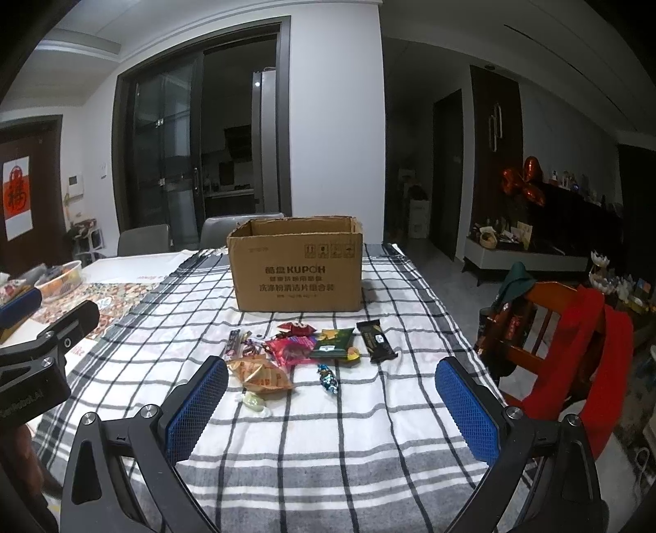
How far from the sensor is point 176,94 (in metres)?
1.25

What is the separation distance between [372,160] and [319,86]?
1.958 feet

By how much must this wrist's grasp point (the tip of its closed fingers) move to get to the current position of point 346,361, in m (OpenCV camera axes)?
(0.020, 0.075, 0.220)

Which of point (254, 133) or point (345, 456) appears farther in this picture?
point (254, 133)

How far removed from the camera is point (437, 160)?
3030 millimetres

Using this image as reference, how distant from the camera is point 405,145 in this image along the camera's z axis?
3.31 m

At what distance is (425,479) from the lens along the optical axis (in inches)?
6.97

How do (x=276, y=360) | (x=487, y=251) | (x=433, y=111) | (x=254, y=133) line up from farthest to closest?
(x=433, y=111)
(x=487, y=251)
(x=254, y=133)
(x=276, y=360)

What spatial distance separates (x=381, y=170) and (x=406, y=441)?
153.2cm

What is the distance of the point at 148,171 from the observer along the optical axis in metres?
1.50

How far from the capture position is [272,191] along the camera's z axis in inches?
64.77

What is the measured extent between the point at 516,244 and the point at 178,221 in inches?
120.84

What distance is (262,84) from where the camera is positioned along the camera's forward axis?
136.9 cm

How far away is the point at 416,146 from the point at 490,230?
6.459 ft

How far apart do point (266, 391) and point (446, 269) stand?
2.69 m

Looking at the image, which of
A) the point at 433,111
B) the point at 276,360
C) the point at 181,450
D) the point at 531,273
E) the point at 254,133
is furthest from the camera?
the point at 433,111

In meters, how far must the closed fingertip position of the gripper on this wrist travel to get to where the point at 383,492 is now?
0.17

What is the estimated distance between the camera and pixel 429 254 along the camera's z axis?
119.17 inches

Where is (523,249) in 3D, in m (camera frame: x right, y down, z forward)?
(1.962, -0.335, 2.028)

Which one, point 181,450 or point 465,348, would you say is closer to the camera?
point 181,450

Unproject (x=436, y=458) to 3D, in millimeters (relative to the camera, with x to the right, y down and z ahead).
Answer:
(107, 180, 197)

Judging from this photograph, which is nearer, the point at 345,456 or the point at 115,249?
the point at 345,456

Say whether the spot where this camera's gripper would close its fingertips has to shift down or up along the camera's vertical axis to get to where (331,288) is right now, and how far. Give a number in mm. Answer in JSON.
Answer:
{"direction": "up", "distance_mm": 26}

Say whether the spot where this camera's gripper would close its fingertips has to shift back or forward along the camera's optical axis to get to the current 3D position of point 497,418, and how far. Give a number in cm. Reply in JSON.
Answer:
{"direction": "back", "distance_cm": 7.0}

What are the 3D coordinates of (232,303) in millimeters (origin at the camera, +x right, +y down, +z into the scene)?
(-209, 43, 504)

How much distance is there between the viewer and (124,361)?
1.022 ft

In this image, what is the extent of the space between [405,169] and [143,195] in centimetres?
343.8
